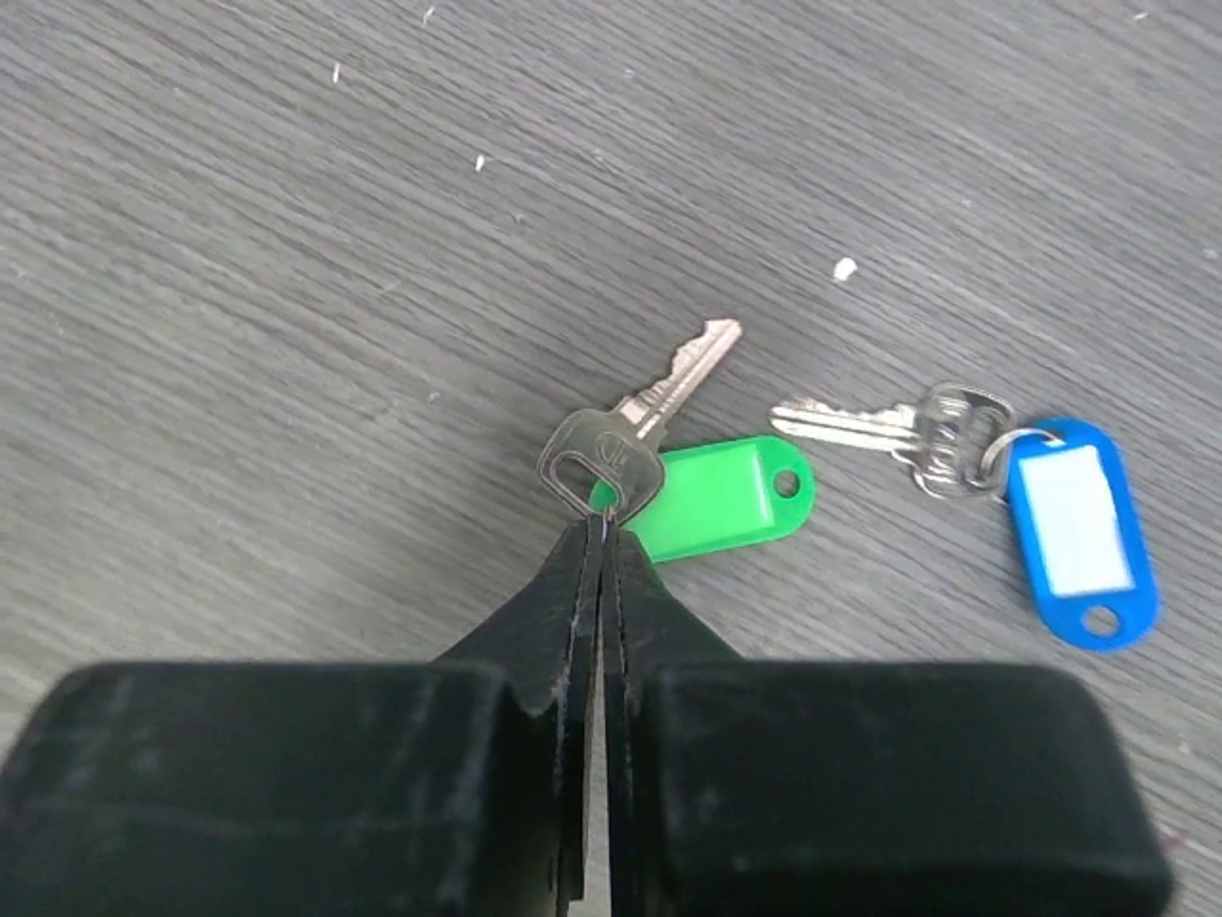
If the photo were rotated 180 degrees, which side of the green plastic tag seen at (745, 491) would the blue tag seen at (1072, 501) be on, left or right?
Left
If the green plastic tag seen at (745, 491) and the blue tag seen at (1072, 501) were accidentally swapped, on which side of the blue tag seen at (1072, 501) would the green plastic tag seen at (745, 491) then be, right or left?
Right
